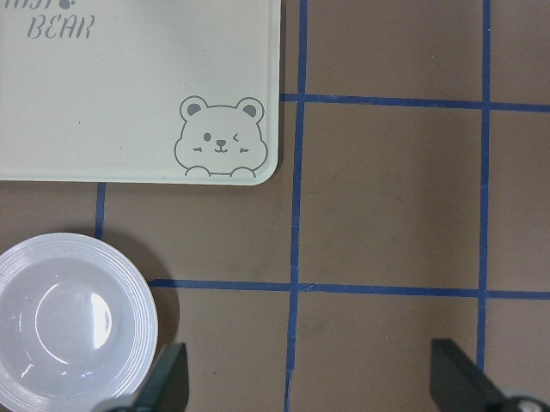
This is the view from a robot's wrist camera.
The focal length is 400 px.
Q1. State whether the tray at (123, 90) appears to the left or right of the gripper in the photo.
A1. left

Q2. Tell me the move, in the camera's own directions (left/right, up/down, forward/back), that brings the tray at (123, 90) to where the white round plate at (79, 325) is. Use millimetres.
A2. 50 to the left, 293 down and 12 back

